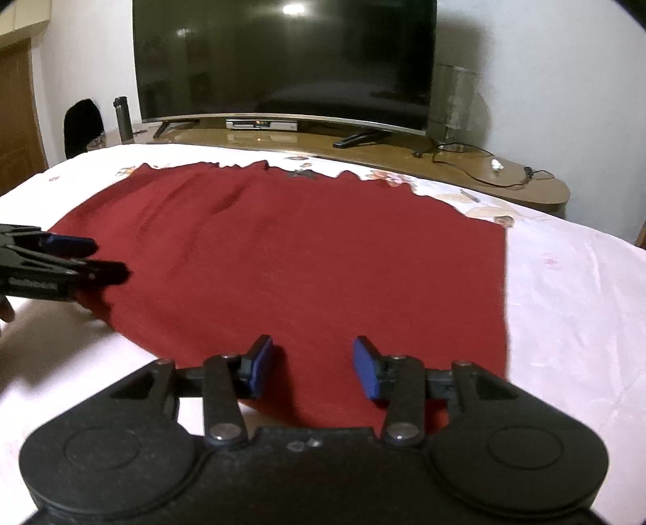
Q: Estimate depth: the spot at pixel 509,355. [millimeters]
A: The spot at pixel 509,355 appears at a camera distance of 157mm.
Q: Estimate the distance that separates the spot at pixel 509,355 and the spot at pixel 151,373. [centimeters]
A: The real-world distance between the spot at pixel 509,355 and the spot at pixel 151,373 is approximately 18.8cm.
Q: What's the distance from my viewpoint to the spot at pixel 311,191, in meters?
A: In this image, the depth of the spot at pixel 311,191 is roughly 0.294m.
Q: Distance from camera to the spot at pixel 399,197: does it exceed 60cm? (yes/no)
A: no
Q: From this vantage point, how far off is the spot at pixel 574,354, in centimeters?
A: Looking through the camera, the spot at pixel 574,354 is about 15.3cm away.
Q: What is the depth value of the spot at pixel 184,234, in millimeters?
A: The spot at pixel 184,234 is at a depth of 232mm.
